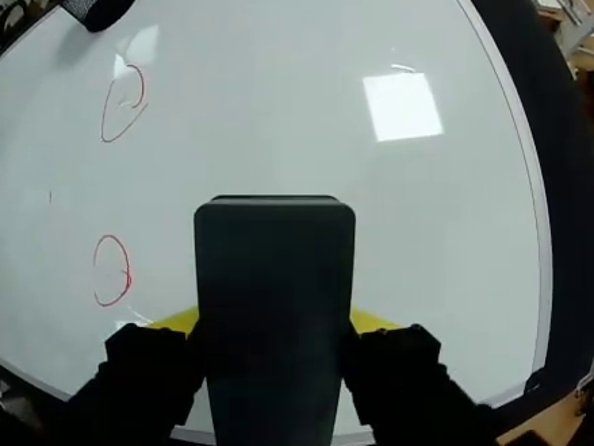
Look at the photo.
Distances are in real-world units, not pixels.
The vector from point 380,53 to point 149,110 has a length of 19 centimetres.
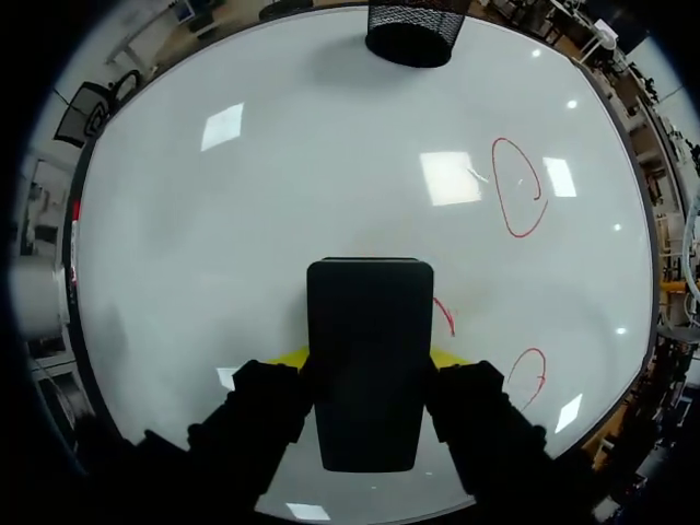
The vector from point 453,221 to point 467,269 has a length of 3 centimetres.
